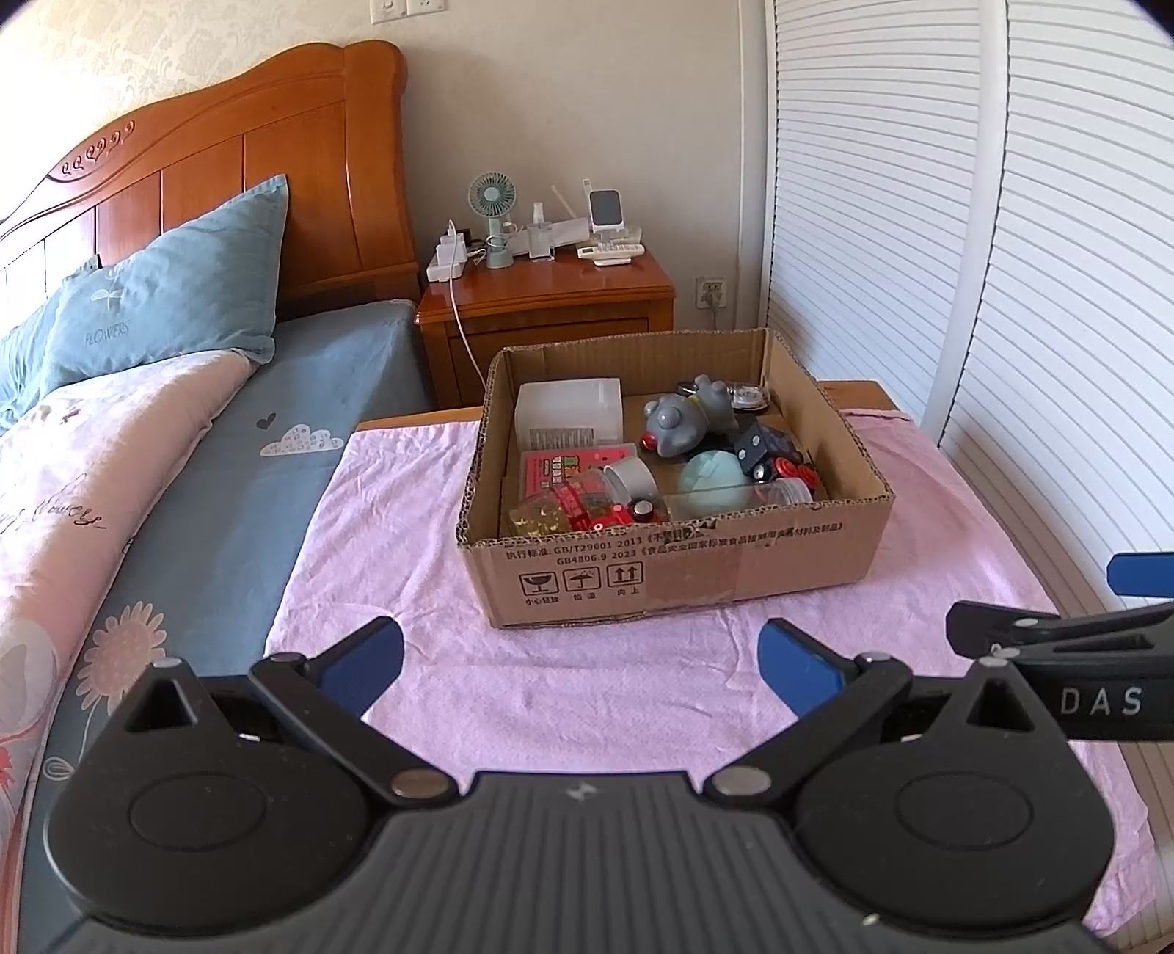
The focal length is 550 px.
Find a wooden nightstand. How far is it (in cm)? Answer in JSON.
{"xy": [564, 299], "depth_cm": 92.5}
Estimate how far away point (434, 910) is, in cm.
3.9
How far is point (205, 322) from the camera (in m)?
0.785
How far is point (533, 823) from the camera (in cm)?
5.3
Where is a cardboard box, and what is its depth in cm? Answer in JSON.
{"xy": [768, 551], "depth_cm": 29.4}
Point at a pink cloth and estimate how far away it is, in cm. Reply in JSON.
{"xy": [658, 693], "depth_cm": 28.7}
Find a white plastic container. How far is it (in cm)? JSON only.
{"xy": [580, 412], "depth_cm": 41.1}
